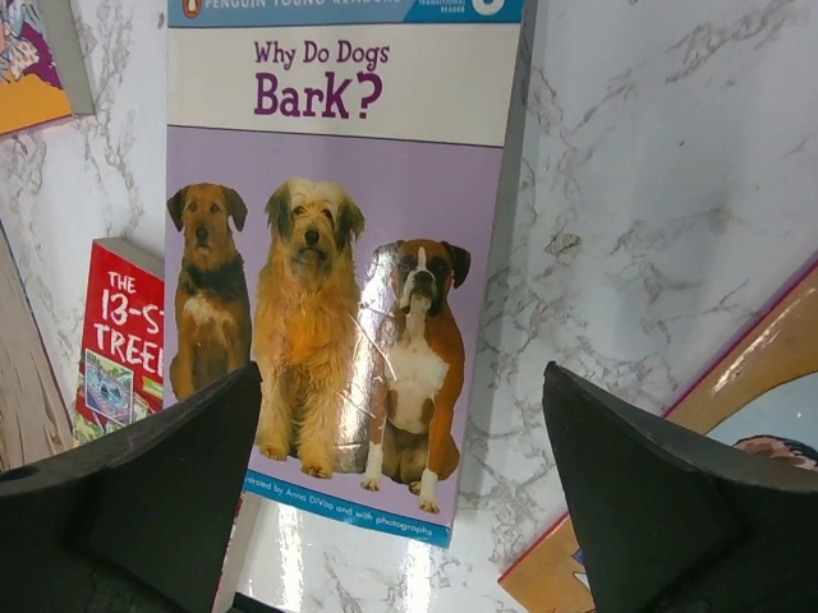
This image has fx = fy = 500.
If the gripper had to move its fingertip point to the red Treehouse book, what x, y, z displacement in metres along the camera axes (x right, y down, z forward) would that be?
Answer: -0.154, 0.010, 0.121
